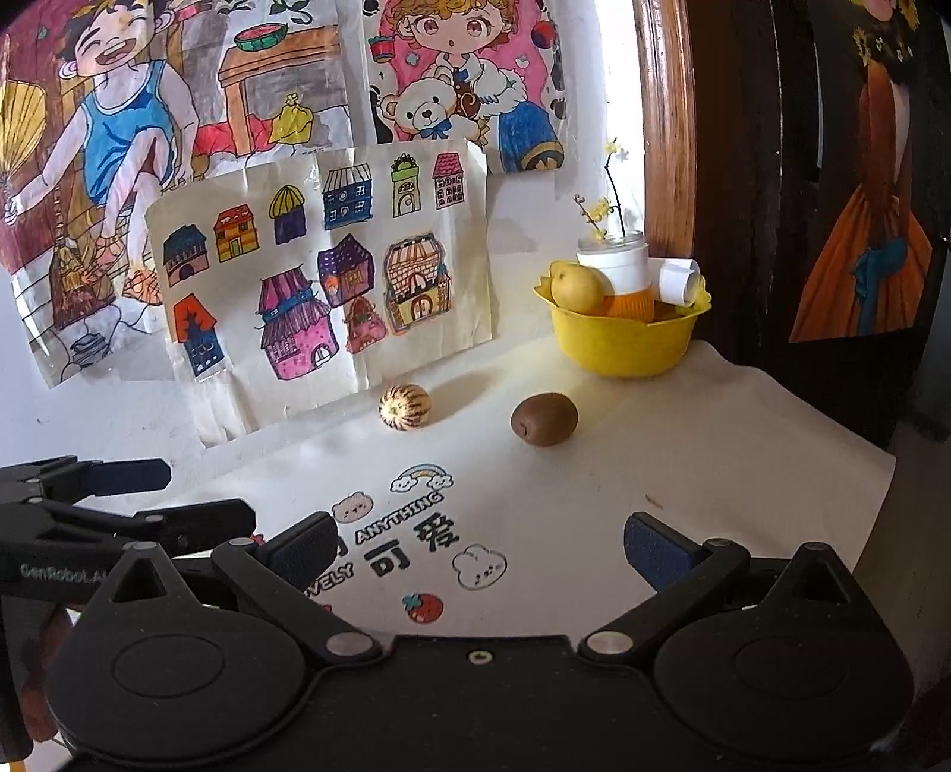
Does the brown kiwi fit in 4 centimetres of space side to side?
nope

distance camera the yellow bowl
Report lengths in cm. Round it. Say it as you would aloud.
forty-seven centimetres

